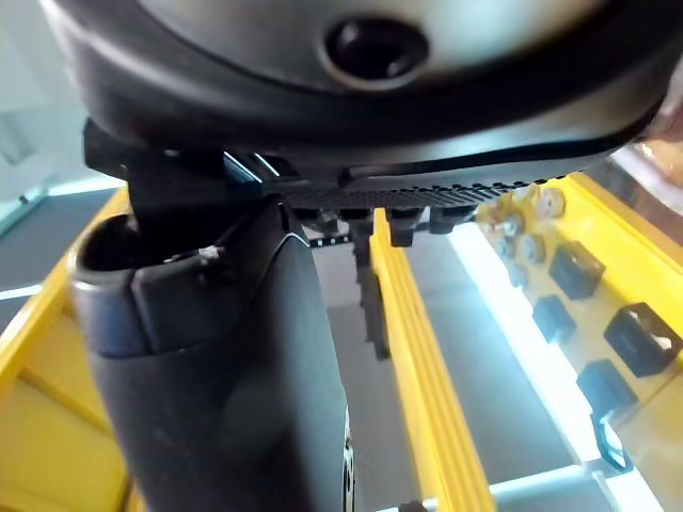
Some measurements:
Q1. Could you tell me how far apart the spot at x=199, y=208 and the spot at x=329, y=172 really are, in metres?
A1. About 0.027 m

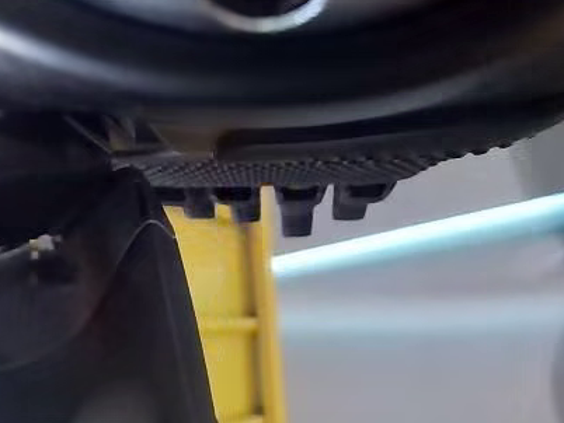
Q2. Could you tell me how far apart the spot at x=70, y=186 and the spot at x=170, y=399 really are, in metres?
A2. About 0.037 m

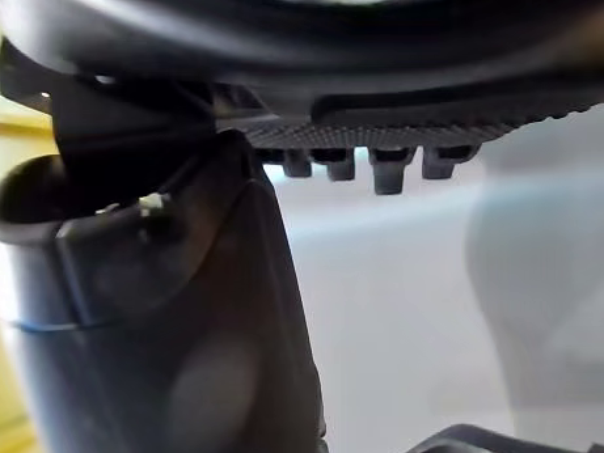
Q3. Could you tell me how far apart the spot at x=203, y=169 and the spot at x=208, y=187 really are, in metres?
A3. About 0.003 m

